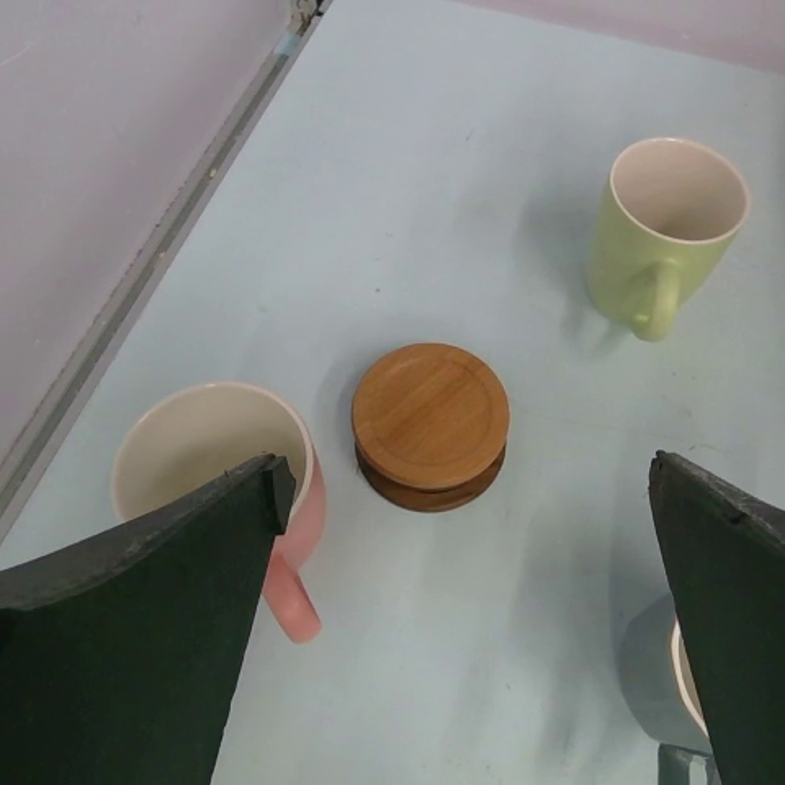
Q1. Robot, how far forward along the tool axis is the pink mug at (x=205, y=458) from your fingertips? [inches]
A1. 3.7

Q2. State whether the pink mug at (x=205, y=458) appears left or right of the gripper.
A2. left

